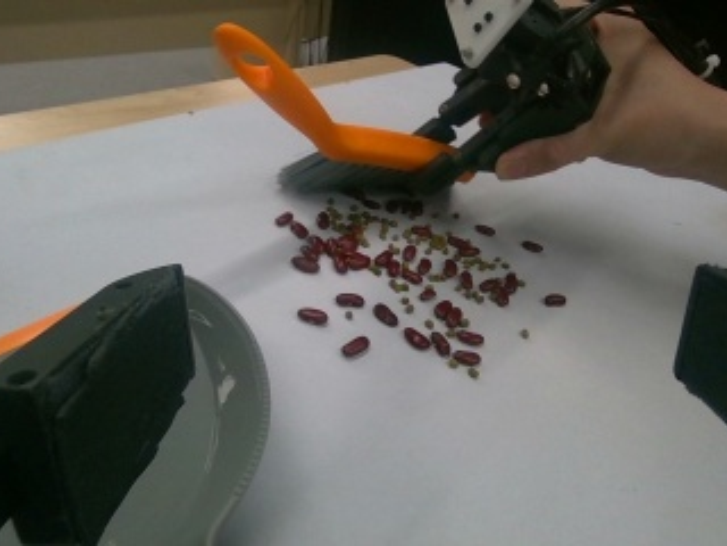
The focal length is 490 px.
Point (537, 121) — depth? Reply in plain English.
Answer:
I'd estimate 27.2 cm.
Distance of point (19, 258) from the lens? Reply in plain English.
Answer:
27.3 cm, roughly.
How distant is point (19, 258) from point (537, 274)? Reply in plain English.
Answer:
approx 31.1 cm
